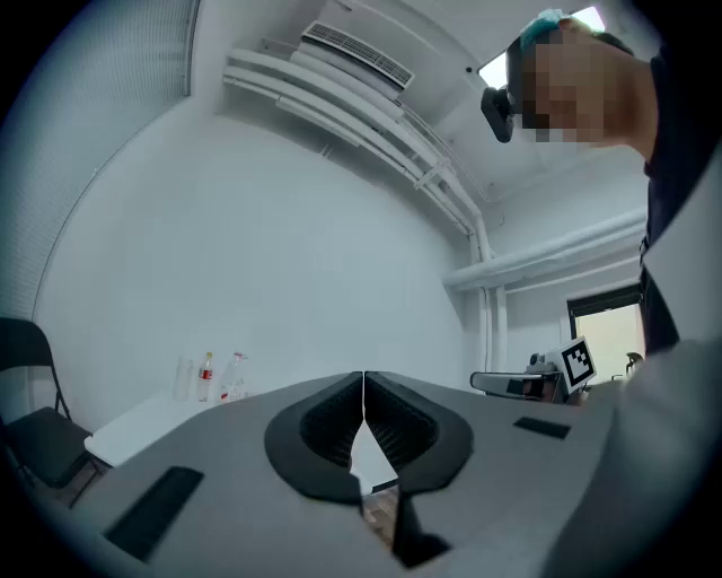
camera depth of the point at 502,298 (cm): 148.0
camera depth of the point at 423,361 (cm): 141.2
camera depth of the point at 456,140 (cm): 139.8
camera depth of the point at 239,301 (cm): 78.1
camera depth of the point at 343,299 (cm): 111.9
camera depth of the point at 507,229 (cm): 153.2
